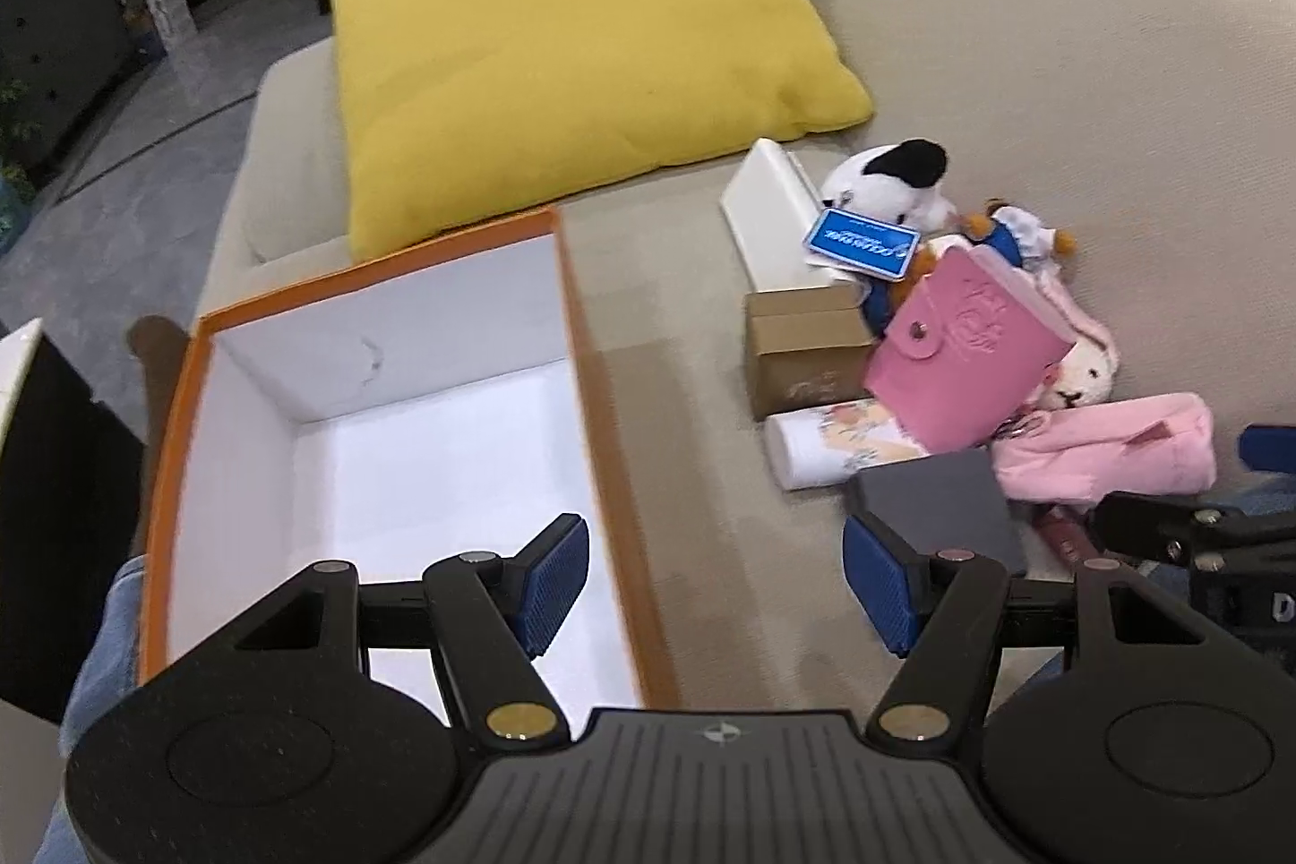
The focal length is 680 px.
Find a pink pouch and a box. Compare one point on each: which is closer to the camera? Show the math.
Pink pouch: pixel (1156, 442), depth ≈ 25.4 cm
Box: pixel (808, 337), depth ≈ 32.5 cm
Depths: 25.4 < 32.5
Closer to the camera: pink pouch
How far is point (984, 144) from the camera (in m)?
0.46
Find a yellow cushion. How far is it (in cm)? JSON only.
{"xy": [539, 42], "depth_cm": 47.9}
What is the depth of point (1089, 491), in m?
0.27
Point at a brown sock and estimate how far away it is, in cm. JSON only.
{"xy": [157, 341], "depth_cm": 37.9}
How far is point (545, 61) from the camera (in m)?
0.48
